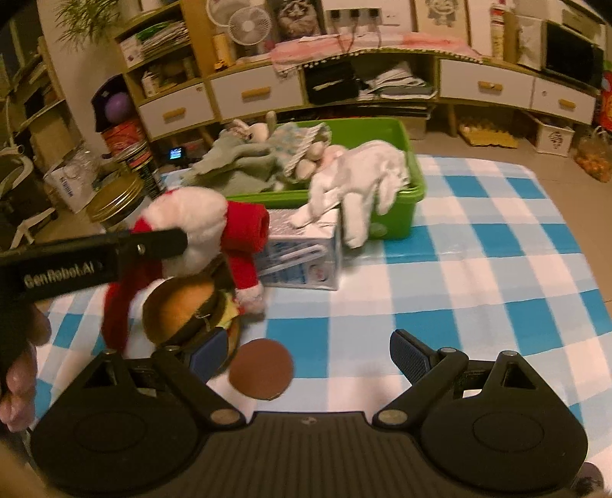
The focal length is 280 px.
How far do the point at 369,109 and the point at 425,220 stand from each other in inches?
36.13

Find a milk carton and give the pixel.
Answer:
(306, 257)

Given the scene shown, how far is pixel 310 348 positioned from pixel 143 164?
30.9 centimetres

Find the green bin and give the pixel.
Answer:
(405,146)

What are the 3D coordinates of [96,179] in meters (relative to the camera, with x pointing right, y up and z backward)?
(-1.297, 0.533, -1.335)

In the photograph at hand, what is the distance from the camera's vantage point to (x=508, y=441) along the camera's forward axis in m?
0.04

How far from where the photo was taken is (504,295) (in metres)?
0.22

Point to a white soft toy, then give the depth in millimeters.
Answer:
(363,172), 230 millimeters

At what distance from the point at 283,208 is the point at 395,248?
120 mm

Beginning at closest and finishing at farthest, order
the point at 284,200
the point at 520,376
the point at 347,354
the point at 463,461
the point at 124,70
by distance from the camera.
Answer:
1. the point at 463,461
2. the point at 520,376
3. the point at 347,354
4. the point at 284,200
5. the point at 124,70

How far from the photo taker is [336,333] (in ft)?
0.76

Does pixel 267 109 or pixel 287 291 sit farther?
pixel 267 109

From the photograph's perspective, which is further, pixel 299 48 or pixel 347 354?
pixel 299 48

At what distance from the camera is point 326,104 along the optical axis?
0.98 m

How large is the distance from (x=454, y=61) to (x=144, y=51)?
1.25m

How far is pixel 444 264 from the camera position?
0.848 ft

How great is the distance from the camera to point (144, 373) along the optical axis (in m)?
0.08

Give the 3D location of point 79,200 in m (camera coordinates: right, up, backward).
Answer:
(-1.362, 0.388, -1.260)

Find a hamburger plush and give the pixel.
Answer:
(180, 307)

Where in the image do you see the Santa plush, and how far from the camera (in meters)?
[199,222], 0.174 meters

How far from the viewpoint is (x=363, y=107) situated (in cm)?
99.7

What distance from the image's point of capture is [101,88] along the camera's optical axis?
2.872 ft
